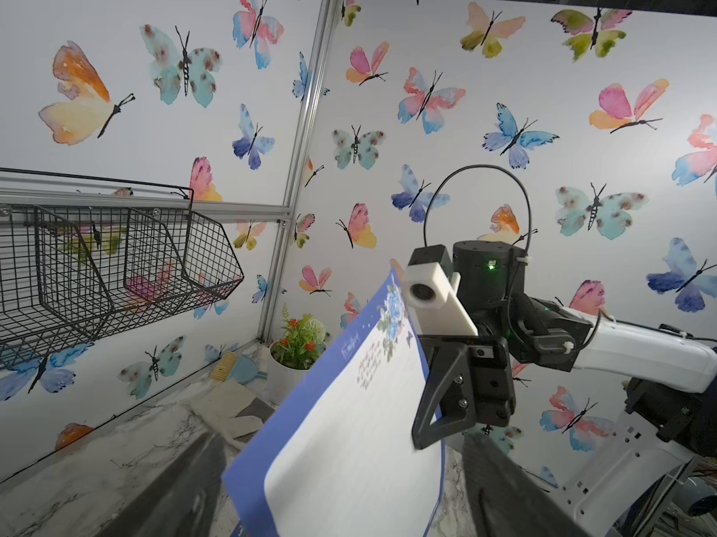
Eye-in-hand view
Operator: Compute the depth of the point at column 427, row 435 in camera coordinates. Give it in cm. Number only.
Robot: 20.0
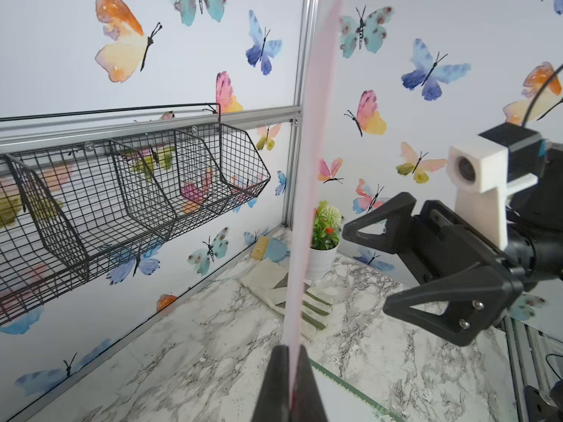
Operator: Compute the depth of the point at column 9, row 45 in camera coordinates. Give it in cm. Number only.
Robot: 28.6
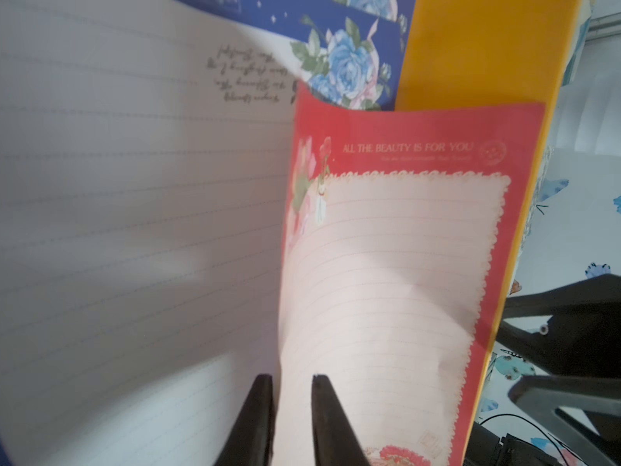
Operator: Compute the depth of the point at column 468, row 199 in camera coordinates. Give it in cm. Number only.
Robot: 11.5
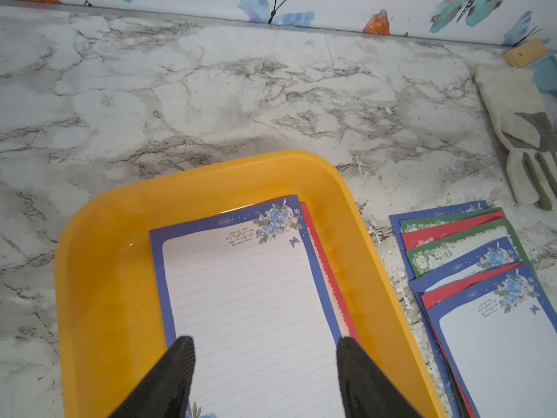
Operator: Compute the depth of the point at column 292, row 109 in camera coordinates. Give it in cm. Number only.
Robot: 34.4
